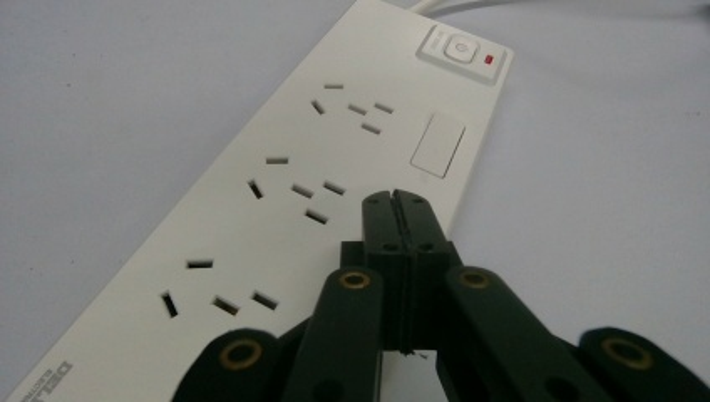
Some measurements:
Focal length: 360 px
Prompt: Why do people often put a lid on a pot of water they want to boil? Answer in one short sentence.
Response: A lid traps heat so the water boils faster.

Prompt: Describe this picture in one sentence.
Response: A black robotic gripper with its jaws closed is held over a white power strip lying on a plain pale surface.

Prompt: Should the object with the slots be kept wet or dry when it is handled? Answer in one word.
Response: Dry

Prompt: Estimate the distance that separates the spot at [442, 175] and the small red indicator at [489, 57]. Tell me briefly.
Response: Roughly 73 millimetres.

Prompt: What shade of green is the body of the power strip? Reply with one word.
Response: White

